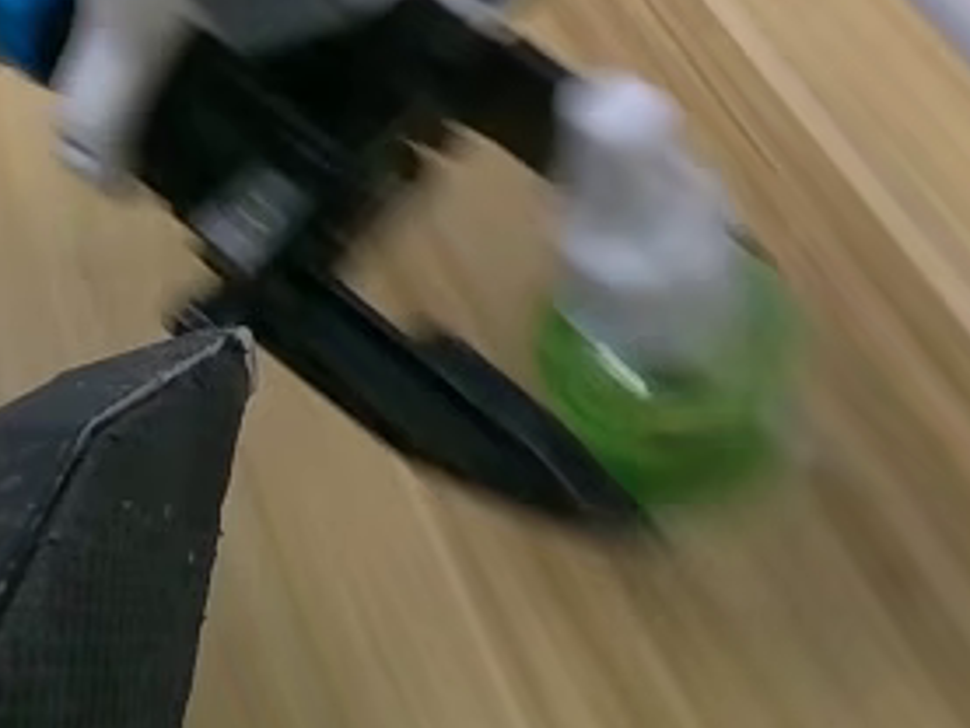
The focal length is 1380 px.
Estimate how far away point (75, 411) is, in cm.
7.9
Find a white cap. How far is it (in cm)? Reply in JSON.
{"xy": [653, 257], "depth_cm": 23.3}
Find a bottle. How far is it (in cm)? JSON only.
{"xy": [667, 330], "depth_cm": 24.5}
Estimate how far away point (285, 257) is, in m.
0.22
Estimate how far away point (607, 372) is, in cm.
25.5
